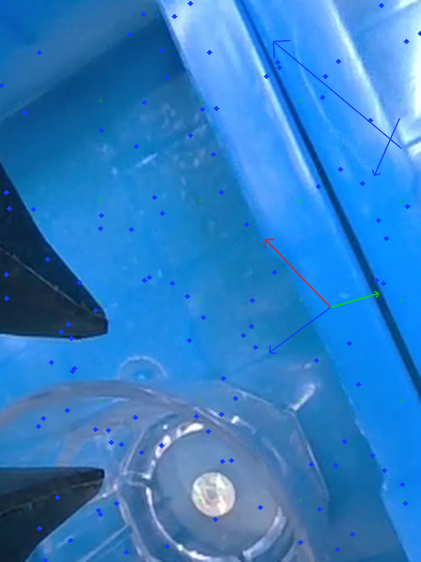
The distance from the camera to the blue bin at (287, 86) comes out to 111 millimetres.
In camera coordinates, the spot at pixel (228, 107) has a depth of 113 millimetres.
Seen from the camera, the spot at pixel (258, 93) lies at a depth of 112 millimetres.
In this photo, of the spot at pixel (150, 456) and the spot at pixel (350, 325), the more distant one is the spot at pixel (150, 456).
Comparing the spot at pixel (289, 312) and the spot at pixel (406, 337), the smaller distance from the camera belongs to the spot at pixel (406, 337).
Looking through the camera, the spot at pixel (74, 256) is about 236 millimetres away.
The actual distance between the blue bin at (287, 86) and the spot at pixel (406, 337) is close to 39 millimetres.
